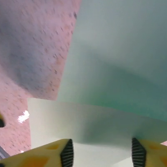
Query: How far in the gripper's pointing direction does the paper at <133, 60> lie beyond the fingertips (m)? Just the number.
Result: 0.048
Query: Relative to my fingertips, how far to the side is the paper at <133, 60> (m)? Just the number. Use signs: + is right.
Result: 0.023
